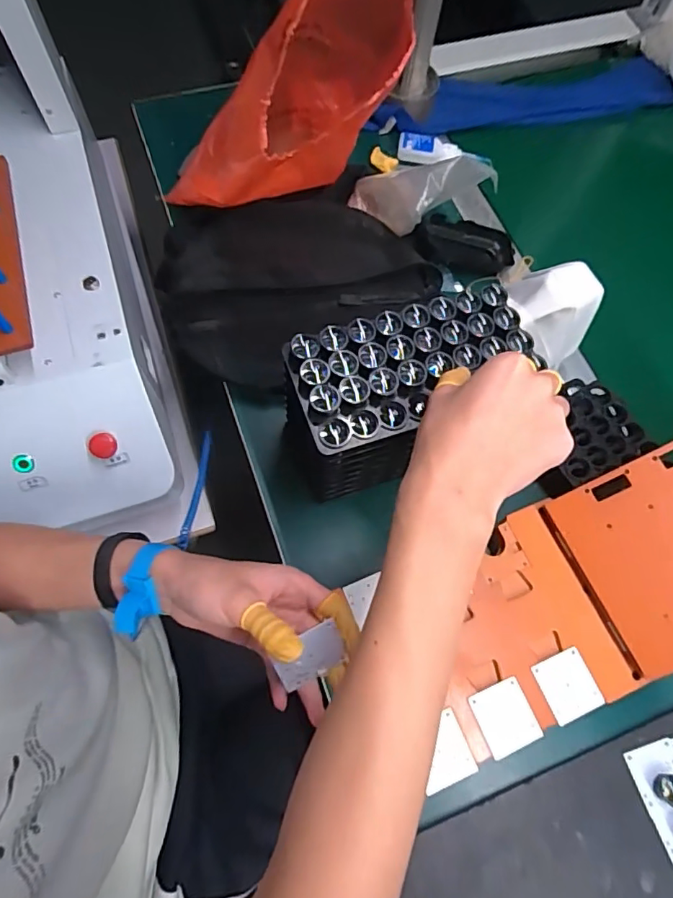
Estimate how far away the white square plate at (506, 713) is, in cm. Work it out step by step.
Edges: (489, 687), (520, 749)
Actual span ≈ 5.6 cm
Span in pixels = sqrt((520 - 489)^2 + (749 - 687)^2) = 69 px
Focal length ≈ 520 px
Depth = focal length * actual span / span in pixels = 520 * 5.6 / 69 = 42.2 cm
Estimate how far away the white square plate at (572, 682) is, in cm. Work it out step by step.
Edges: (551, 656), (582, 717)
Actual span ≈ 5.6 cm
Span in pixels = sqrt((582 - 551)^2 + (717 - 656)^2) = 68 px
Depth = focal length * actual span / span in pixels = 520 * 5.6 / 68 = 42.8 cm
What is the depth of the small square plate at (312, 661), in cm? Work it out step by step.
Edges: (277, 675), (341, 638)
Actual span ≈ 4.9 cm
Span in pixels = sqrt((341 - 277)^2 + (675 - 638)^2) = 74 px
Depth = focal length * actual span / span in pixels = 520 * 4.9 / 74 = 34.4 cm
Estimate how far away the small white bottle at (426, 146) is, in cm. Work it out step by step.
Edges: (398, 145), (462, 153)
Actual span ≈ 8.5 cm
Span in pixels = sqrt((462 - 398)^2 + (153 - 145)^2) = 64 px
Depth = focal length * actual span / span in pixels = 520 * 8.5 / 64 = 69.1 cm
